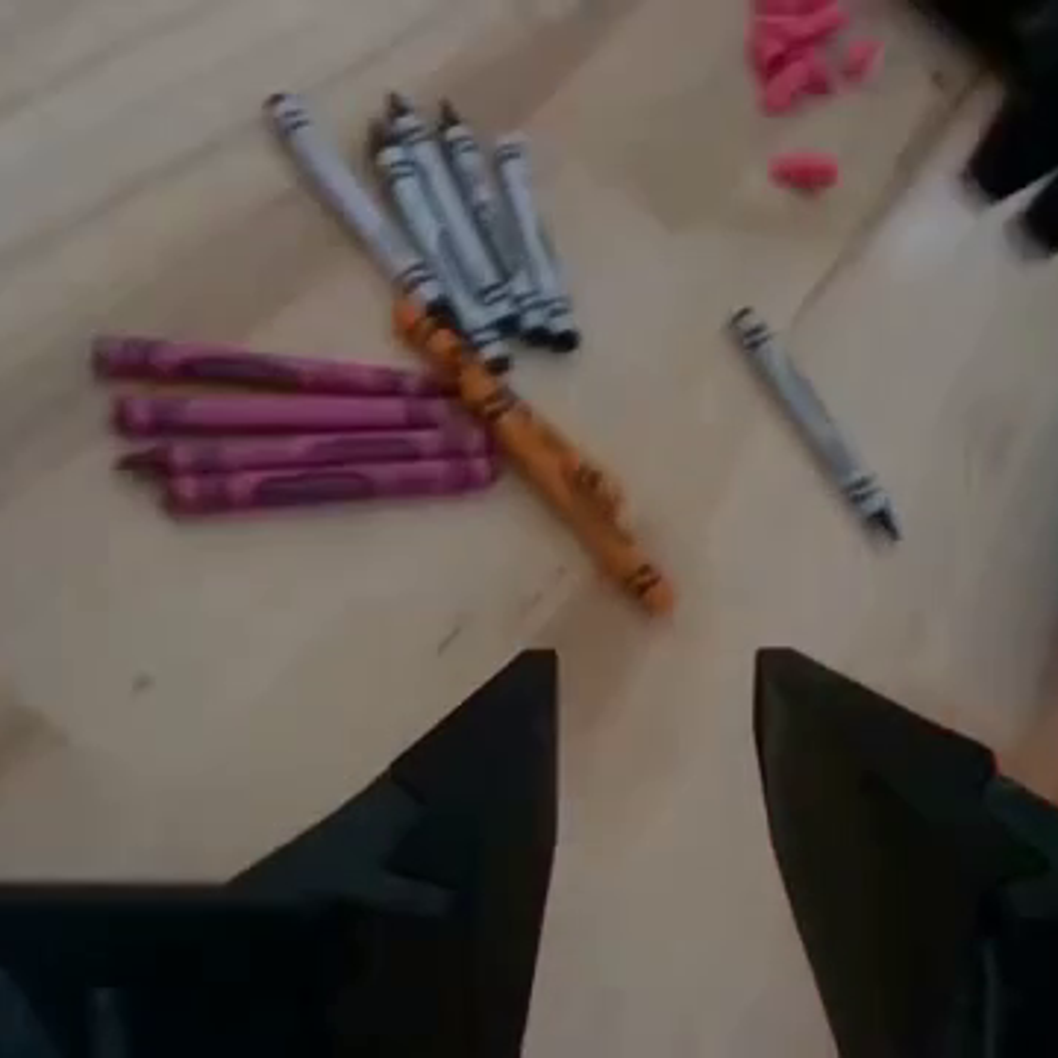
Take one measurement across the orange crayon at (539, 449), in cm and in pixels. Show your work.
Physical span ≈ 11.2 cm
Endpoints: (410, 297), (673, 605)
Span in the image = sqrt((673 - 410)^2 + (605 - 297)^2) = 405 px
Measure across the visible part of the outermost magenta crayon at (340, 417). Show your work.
Physical span ≈ 8.5 cm
Endpoints: (116, 417), (465, 417)
Span in the image = 465 - 116 = 349 px
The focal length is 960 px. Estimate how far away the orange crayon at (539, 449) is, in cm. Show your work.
Depth = focal length * physical span / span in the image = 960 * 11.2 / 405 = 26.5 cm
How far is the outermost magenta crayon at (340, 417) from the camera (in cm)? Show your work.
Depth = focal length * physical span / span in the image = 960 * 8.5 / 349 = 23.4 cm
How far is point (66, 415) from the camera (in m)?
0.220
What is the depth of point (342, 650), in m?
0.222
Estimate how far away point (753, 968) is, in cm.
22.8
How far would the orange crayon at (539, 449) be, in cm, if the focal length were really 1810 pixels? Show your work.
Depth = focal length * physical span / span in the image = 1810 * 11.2 / 405 = 50.1 cm
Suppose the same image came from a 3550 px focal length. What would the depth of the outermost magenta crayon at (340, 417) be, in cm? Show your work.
Depth = focal length * physical span / span in the image = 3550 * 8.5 / 349 = 86.5 cm
